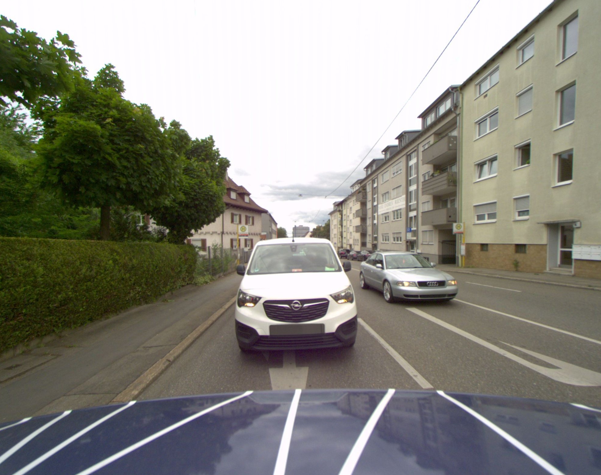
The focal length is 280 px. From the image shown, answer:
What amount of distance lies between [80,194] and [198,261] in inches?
249

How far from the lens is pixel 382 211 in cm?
3907

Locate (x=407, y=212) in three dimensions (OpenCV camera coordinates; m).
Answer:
(11.94, -2.71, 30.68)

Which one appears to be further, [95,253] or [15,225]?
[15,225]

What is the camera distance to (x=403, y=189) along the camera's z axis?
105ft

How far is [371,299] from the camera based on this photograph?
28.0ft

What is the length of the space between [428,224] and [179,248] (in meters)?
21.0

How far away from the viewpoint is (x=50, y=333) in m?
4.22

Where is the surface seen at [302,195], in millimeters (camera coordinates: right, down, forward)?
(389, -5151, 34797)

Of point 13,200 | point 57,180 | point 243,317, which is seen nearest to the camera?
point 243,317

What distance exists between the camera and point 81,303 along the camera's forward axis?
15.6ft

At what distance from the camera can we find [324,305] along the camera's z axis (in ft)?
11.5

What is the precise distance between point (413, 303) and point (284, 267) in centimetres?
419

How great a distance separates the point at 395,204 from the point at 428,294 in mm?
28777

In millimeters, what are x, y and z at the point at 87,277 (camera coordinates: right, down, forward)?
(-3785, 724, 4888)

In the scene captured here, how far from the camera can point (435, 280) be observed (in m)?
7.50

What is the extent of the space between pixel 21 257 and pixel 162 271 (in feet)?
13.1

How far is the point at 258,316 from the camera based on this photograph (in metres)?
3.46

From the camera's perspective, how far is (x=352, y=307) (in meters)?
3.87

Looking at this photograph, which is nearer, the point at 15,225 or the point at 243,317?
the point at 243,317

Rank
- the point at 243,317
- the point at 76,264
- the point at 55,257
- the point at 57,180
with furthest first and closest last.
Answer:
the point at 57,180, the point at 76,264, the point at 55,257, the point at 243,317

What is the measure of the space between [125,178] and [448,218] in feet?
71.0

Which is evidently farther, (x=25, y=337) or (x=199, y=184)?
(x=199, y=184)
